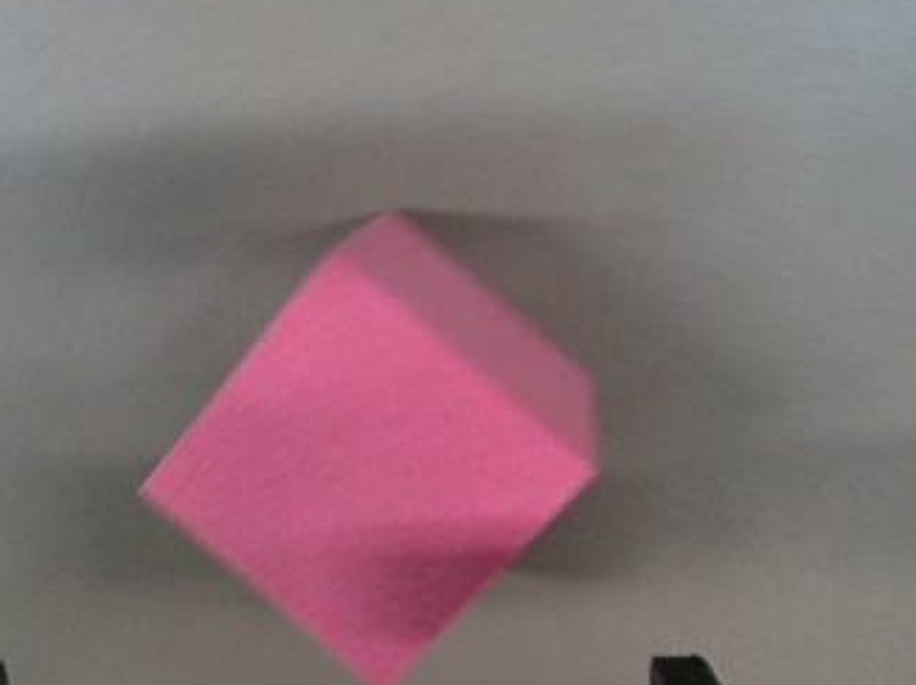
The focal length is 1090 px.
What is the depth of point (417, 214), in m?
0.24
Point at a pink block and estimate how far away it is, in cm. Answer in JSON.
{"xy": [403, 430], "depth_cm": 19.1}
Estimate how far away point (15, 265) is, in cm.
26.2
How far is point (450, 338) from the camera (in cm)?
19.5
